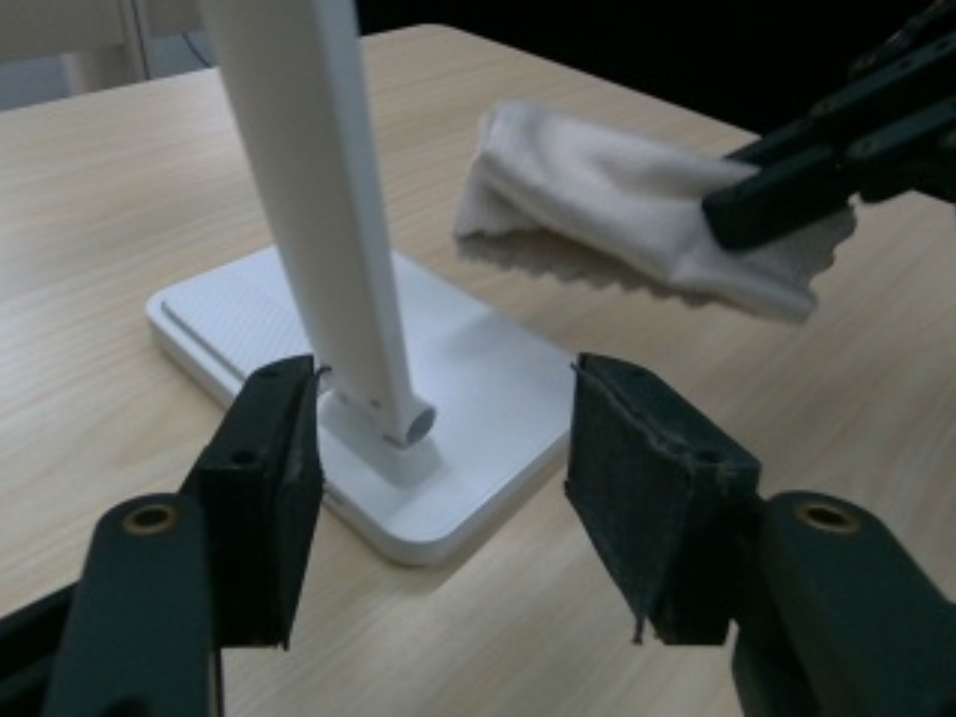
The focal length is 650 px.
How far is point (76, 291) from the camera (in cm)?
31.2
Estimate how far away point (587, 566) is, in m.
0.216
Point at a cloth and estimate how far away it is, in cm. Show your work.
Location: (581, 201)
Edges: (640, 287), (671, 147)
Apparent size = sqrt((671 - 640)^2 + (287 - 147)^2) = 143 px
Physical size ≈ 5.2 cm
Depth = focal length * physical size / apparent size = 650 * 5.2 / 143 = 23.6 cm
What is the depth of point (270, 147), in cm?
13.7
